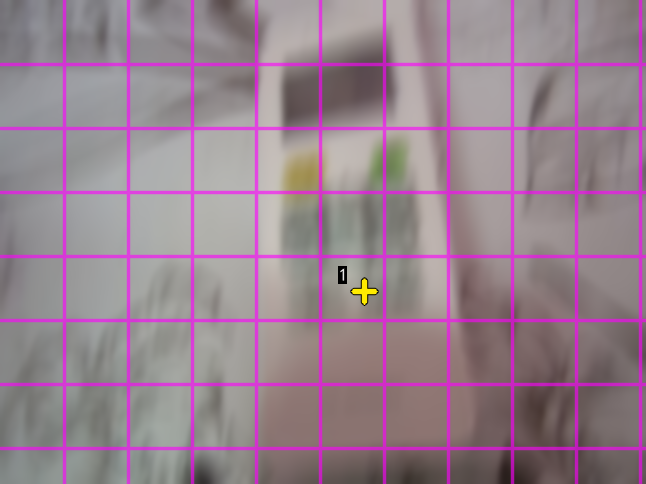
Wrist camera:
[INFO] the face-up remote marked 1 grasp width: 5.5 centimetres
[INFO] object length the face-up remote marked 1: 13.2 centimetres
